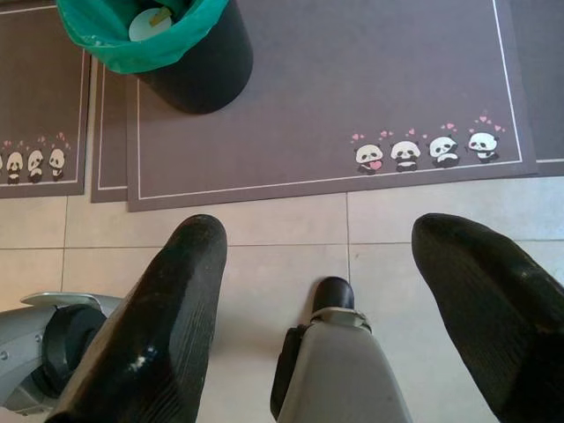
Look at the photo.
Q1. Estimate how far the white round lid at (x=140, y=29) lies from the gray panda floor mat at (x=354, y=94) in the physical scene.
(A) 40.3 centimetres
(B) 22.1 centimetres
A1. A

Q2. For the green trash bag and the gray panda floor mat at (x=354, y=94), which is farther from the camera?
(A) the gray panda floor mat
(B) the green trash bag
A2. A

